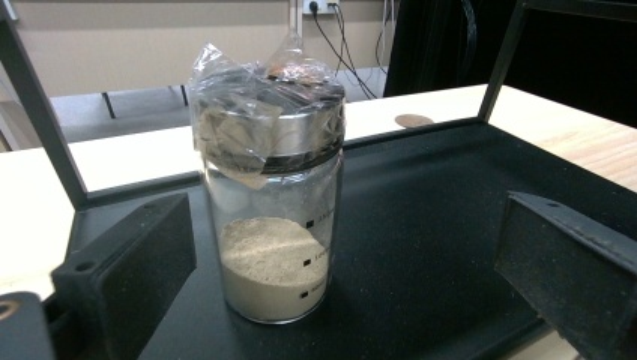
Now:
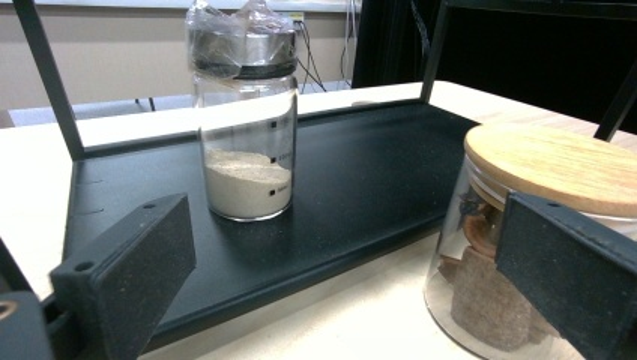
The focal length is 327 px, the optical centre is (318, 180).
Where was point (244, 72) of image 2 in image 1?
[269, 167]
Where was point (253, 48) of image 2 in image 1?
[283, 134]
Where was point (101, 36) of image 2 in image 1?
[132, 22]
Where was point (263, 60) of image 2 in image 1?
[298, 149]
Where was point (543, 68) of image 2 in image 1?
[619, 64]
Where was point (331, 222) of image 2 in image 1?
[378, 328]
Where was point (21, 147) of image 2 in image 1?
[27, 180]
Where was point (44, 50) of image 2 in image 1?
[31, 90]
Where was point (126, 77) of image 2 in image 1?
[157, 64]
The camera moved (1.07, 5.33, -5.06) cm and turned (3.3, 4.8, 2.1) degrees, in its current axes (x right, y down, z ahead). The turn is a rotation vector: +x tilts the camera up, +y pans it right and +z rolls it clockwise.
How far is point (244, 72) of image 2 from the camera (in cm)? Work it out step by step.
Same point in image 1: (269, 167)
Lens distortion: small
Without the rotation = (269, 167) rotated by (-3.3, -4.8, -2.1) degrees = (240, 188)
Shift in y = 188 - 72 = 116 px
Pixels from centre = 188 - 180 = 8 px
Depth = (focal length * move down - pixels from centre * move ahead) / shift = (327 * 5.33 - 8 * (-5.06)) / 116 = (1742.91 - (-40.48)) / 116 = 1783.39 / 116 = 15.4 cm
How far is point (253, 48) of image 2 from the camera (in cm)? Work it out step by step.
Same point in image 1: (283, 134)
Lens distortion: small
Without the rotation = (283, 134) rotated by (-3.3, -4.8, -2.1) degrees = (254, 154)
Shift in y = 154 - 48 = 106 px
Pixels from centre = 154 - 180 = -26 px
Depth = (focal length * move down - pixels from centre * move ahead) / shift = (327 * 5.33 - (-26) * (-5.06)) / 106 = (1742.91 - 131.56) / 106 = 1611.35 / 106 = 15.2 cm
